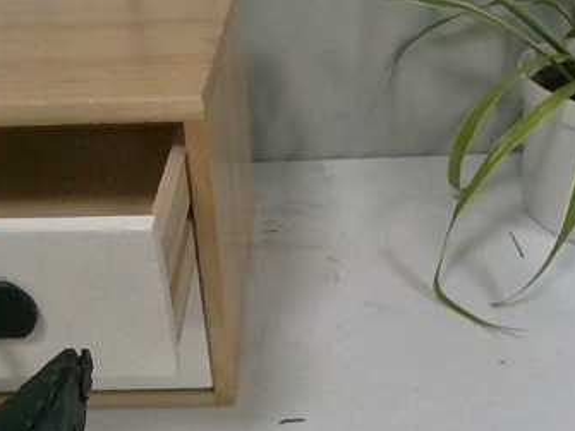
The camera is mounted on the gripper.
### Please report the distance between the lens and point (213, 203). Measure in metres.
0.343 m.

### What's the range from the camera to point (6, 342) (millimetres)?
It's about 272 mm away.

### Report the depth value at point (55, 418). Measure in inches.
It's 3.5 in away.

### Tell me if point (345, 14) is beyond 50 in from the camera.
No.

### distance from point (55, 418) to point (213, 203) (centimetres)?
It comes to 25.7 cm.

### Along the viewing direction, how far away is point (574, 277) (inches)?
Its depth is about 20.7 in.

